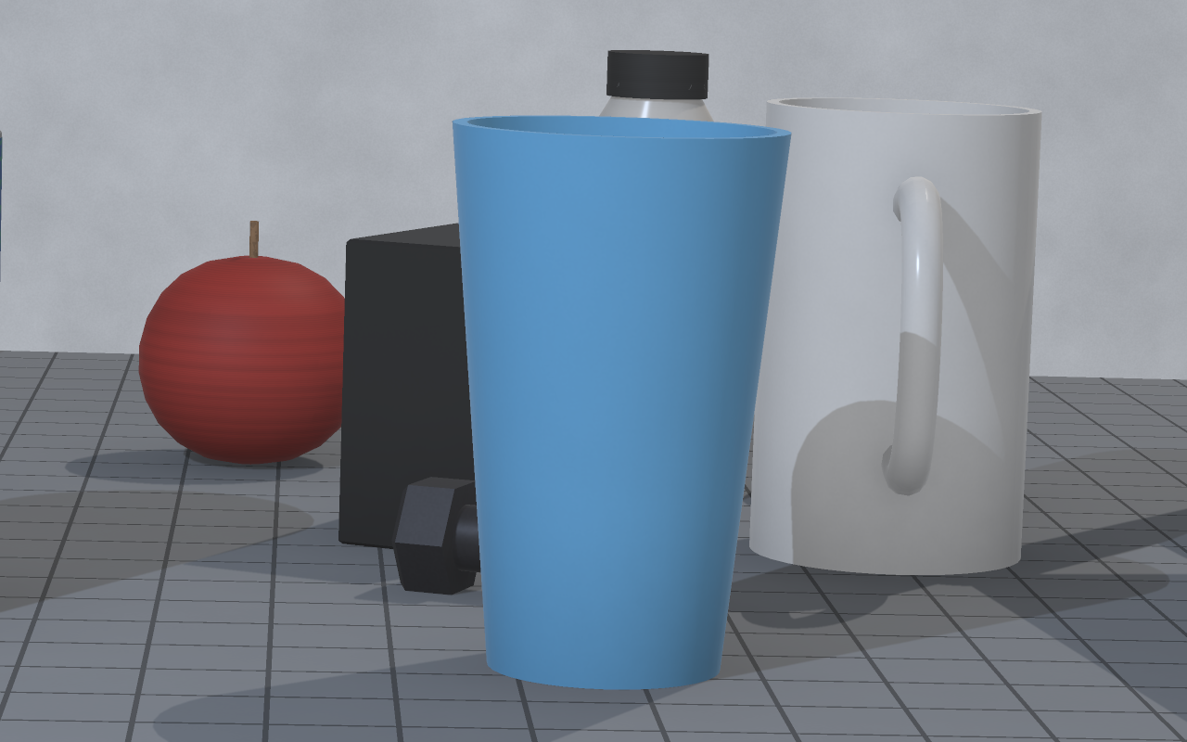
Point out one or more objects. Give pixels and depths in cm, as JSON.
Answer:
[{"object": "mug", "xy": [898, 338], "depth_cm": 94.5}]

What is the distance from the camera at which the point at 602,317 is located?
787mm

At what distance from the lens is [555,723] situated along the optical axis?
76.9 centimetres

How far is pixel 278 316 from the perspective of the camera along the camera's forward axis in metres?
1.069

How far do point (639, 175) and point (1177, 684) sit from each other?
0.163 meters

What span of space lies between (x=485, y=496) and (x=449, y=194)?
739 millimetres

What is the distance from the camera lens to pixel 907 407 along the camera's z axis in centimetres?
91.3

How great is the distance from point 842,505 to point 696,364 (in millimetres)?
167

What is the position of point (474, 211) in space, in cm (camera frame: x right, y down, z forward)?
(-2.4, -3.3, 80.1)

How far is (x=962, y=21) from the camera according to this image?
1.551 meters

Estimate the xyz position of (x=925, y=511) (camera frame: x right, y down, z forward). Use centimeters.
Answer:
(8.1, 3.4, 95.1)

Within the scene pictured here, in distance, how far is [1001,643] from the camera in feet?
2.850

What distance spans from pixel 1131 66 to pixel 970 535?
0.635 meters

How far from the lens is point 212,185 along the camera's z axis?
153.8 centimetres

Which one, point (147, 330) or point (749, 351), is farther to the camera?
point (147, 330)

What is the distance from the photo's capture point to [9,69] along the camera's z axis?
5.007 ft

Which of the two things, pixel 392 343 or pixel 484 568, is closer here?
pixel 484 568
